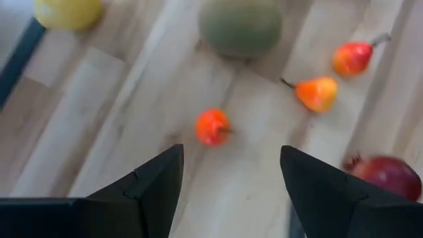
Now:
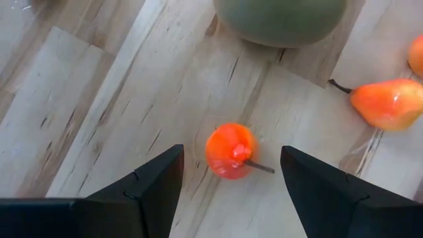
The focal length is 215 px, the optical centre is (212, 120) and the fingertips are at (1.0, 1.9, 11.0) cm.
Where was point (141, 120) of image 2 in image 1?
[151, 109]
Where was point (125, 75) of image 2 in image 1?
[140, 78]
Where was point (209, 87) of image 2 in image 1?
[198, 86]
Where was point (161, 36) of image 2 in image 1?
[164, 52]
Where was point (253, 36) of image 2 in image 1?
[224, 51]
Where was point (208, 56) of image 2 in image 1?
[196, 65]
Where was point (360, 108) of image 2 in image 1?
[302, 98]
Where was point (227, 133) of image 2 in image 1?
[209, 115]
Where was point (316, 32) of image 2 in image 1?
[266, 45]
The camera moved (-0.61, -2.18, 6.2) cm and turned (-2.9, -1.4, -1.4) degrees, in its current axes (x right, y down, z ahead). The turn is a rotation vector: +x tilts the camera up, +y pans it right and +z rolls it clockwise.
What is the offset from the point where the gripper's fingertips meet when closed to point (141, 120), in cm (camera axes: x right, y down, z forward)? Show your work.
Same point in image 1: (151, 109)
Lens distortion: small
With the camera's turn undone = (151, 109) rotated by (2.9, 1.4, 1.4) degrees = (157, 97)
Shift in y = 97 - 120 = -23 px
Pixels from centre = 97 - 120 = -23 px
Depth = (focal length * move down - pixels from centre * move ahead) / shift = (215 * (-2.18) - (-23) * 6.2) / (-23) = (-468.7 - (-142.6)) / (-23) = -326.1 / (-23) = 14.2 cm
Right of the camera = (x - centre x) * depth / focal length = (141 - 212) * 14.2 / 215 = -4.7 cm
Down from the camera = (y - centre y) * depth / focal length = (120 - 120) * 14.2 / 215 = 0.0 cm
From the fingertips = (right, down, depth) - fingertips = (-4.7, 0.0, 14.2) - (1.0, 1.9, 11.0) = (-5.7, -1.9, 3.2) cm
Would the fingertips close on that exact spot? no
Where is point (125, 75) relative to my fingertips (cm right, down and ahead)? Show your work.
Same point in image 1: (140, 78)
Lens distortion: small
With the camera's turn undone = (140, 78) rotated by (2.9, 1.4, 1.4) degrees = (146, 65)
Shift in x = 146 - 125 = 21 px
Pixels from centre = 146 - 212 = -66 px
Depth = (focal length * move right - pixels from centre * move ahead) / shift = (215 * (-0.61) - (-66) * 6.2) / 21 = (-131.15 - (-409.2)) / 21 = 278.05 / 21 = 13.2 cm
Right of the camera = (x - centre x) * depth / focal length = (125 - 212) * 13.2 / 215 = -5.3 cm
Down from the camera = (y - centre y) * depth / focal length = (75 - 120) * 13.2 / 215 = -2.8 cm
From the fingertips = (right, down, depth) - fingertips = (-5.3, -2.8, 13.2) - (1.0, 1.9, 11.0) = (-6.3, -4.7, 2.2) cm
Would the fingertips close on that exact spot? no
